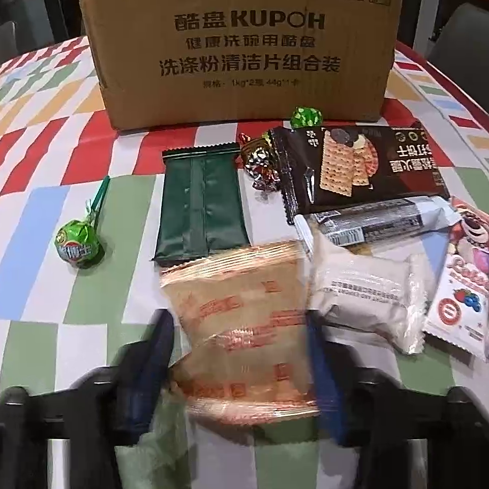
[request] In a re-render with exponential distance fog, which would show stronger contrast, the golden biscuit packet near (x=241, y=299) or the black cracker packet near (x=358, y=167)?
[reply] the golden biscuit packet
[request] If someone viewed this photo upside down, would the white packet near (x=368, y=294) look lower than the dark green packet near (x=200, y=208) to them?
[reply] no
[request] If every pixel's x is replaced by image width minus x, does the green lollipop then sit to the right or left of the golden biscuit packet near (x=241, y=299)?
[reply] right
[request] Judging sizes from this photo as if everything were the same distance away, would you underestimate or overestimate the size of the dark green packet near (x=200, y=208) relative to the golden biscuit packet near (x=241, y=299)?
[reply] underestimate
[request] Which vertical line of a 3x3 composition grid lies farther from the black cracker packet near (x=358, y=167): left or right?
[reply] left
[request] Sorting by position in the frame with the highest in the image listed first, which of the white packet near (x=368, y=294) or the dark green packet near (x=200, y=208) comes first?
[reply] the dark green packet
